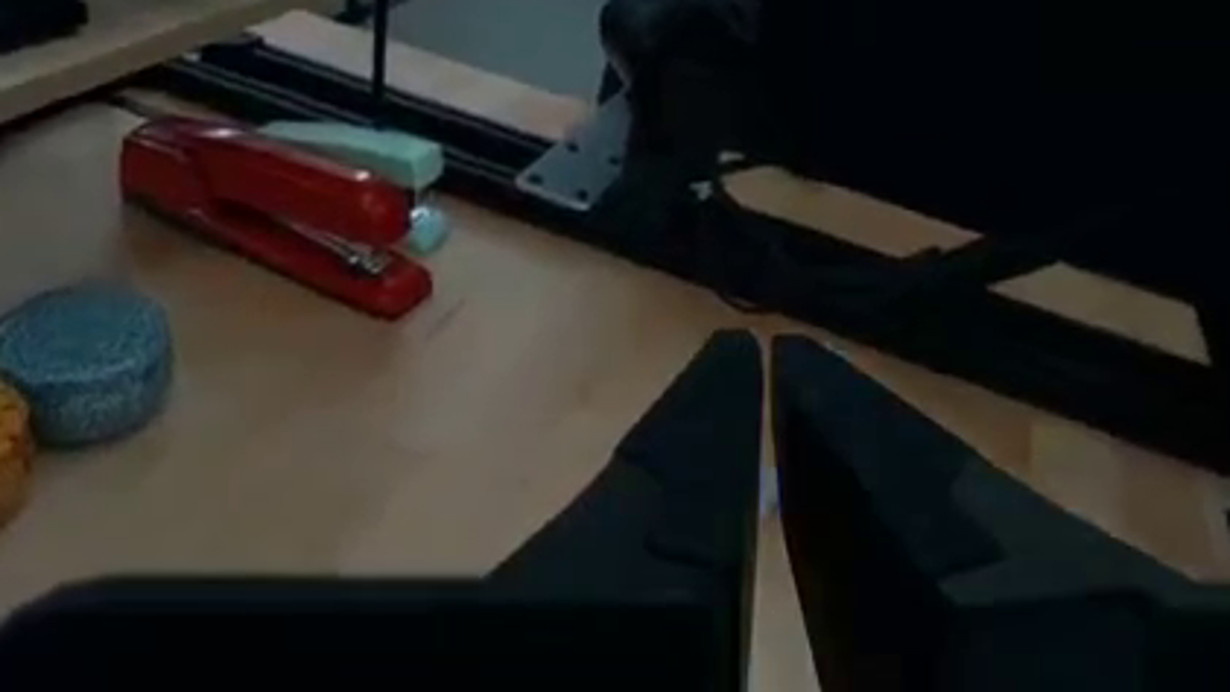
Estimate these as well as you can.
### What would you say the width of the red stapler is? Use cm. No need to be exact. Tell me briefly.
6 centimetres

### Estimate the camera's range to the red stapler. Use cm. No need to be exact. Tell me briefly.
Somewhere near 48 centimetres.

